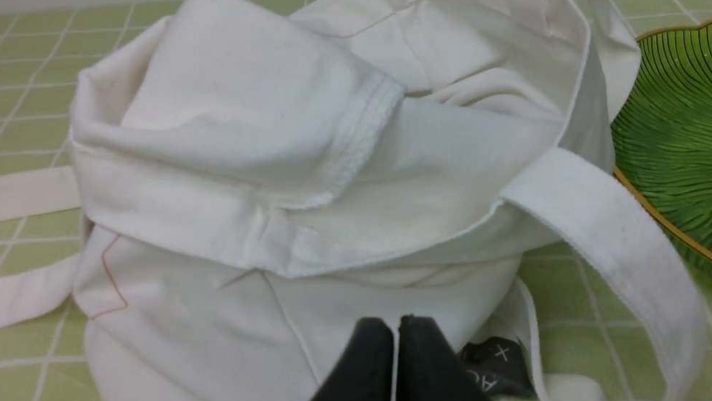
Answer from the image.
Q: What's the distance to the plate at column 682, row 115 from the camera position?
A: roughly 369 mm
Q: Compute the depth of point column 140, row 245 in camera coordinates.
A: roughly 222 mm
Q: Is the separation between the black label at column 493, row 370 and the camera under 490 mm?
A: yes
Q: What distance is point column 396, row 286 from the camera at?
A: roughly 219 mm
Q: What is the range offset of point column 679, row 186 behind point column 569, row 198?
A: roughly 150 mm
Q: which one closer to camera, point column 48, row 395 or point column 244, row 190?
A: point column 244, row 190
